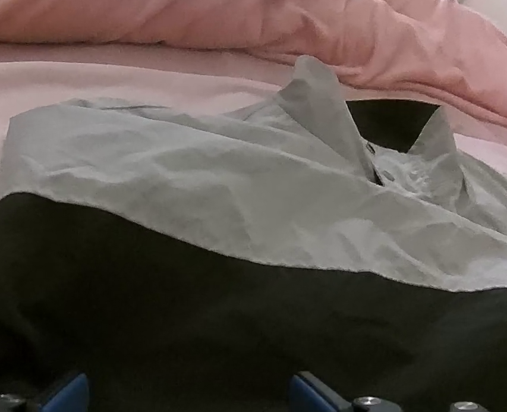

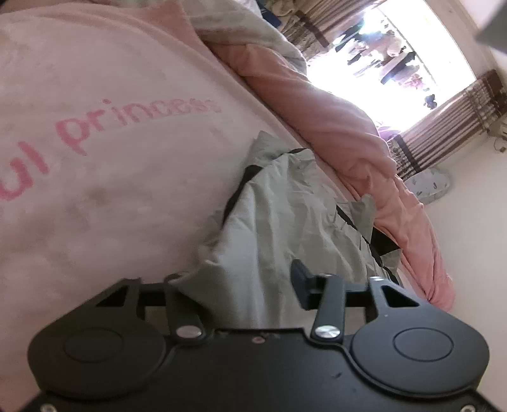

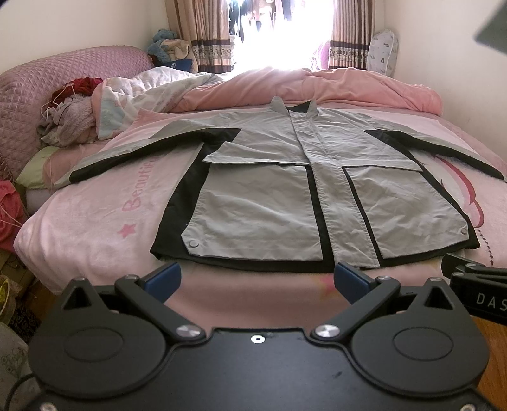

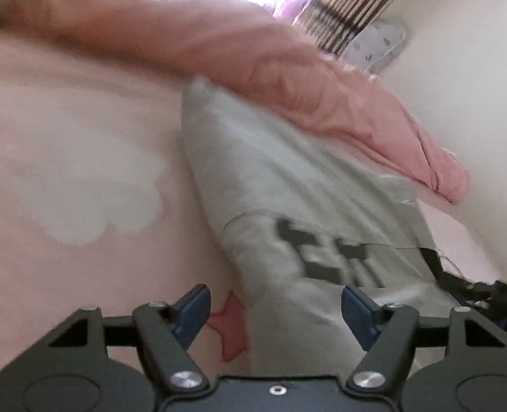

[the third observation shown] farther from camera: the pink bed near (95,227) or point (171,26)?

My answer is point (171,26).

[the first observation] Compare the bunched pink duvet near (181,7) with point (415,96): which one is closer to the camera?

The bunched pink duvet near (181,7) is in front.

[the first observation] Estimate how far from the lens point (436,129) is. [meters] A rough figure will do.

Somewhere near 0.38 meters.

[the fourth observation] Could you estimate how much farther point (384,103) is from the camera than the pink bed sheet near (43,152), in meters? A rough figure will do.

Close to 0.61 meters.

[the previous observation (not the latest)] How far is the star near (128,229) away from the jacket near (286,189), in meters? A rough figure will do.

0.27 meters

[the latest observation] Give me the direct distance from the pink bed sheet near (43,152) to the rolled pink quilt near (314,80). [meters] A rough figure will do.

My estimate is 0.58 meters.

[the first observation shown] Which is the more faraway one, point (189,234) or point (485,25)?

That's point (485,25).

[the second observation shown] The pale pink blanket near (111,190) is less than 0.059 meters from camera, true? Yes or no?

No.

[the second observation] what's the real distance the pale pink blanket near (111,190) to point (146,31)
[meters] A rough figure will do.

Straight line: 0.29 meters.

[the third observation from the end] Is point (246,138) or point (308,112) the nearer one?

It looks like point (246,138) is nearer.

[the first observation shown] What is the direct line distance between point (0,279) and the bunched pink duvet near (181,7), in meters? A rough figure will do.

I get 0.43 meters.

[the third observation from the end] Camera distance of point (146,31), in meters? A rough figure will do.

Depth: 0.25 meters.

